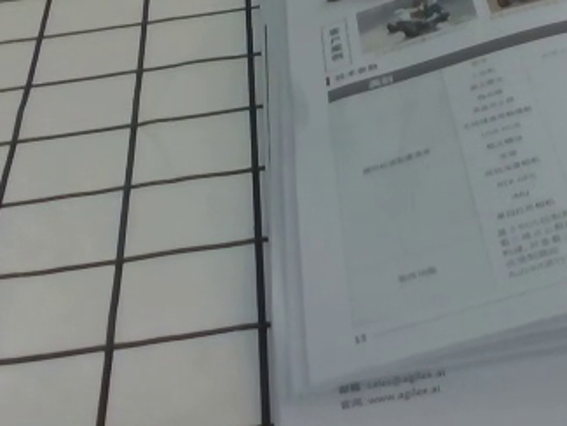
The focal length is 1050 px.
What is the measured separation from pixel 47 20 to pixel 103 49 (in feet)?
0.13

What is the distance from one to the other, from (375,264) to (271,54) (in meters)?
0.14

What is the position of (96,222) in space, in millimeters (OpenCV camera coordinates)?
(-61, 3, 352)

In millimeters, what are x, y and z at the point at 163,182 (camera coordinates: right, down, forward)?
(-41, -11, 363)

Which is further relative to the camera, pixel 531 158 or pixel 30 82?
pixel 30 82

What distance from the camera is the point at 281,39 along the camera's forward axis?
41.7cm

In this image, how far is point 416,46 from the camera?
14.48 inches

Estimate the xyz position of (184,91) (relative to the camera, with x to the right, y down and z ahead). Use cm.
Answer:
(-3.8, -4.6, 40.4)

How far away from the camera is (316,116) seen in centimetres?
36.6

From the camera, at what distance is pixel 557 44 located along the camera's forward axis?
0.34 metres

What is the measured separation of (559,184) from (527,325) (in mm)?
49

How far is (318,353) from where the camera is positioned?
29.1cm

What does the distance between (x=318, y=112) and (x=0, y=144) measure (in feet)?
0.39

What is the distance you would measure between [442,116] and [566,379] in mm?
100

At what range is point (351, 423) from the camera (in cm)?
27.3

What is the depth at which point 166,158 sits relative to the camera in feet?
1.23

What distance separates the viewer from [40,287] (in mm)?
333

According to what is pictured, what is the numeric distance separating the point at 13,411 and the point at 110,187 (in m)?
0.09

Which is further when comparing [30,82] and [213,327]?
[30,82]

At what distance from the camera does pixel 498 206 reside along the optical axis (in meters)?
0.30

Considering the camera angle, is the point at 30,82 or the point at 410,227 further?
the point at 30,82
